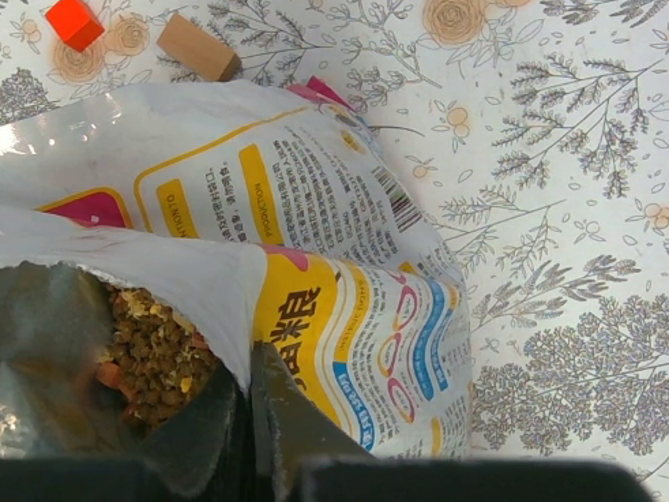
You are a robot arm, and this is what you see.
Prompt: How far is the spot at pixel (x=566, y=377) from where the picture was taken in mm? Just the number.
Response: 413

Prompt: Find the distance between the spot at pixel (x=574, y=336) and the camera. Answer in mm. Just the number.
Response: 412

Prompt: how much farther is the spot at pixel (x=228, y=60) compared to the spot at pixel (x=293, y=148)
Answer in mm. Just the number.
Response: 182

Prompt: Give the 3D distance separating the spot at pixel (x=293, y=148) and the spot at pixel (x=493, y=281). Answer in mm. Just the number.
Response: 247

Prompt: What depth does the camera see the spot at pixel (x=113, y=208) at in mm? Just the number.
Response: 173

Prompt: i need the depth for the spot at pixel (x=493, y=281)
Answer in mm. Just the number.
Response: 412

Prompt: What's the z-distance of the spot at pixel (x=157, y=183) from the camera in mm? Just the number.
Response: 180

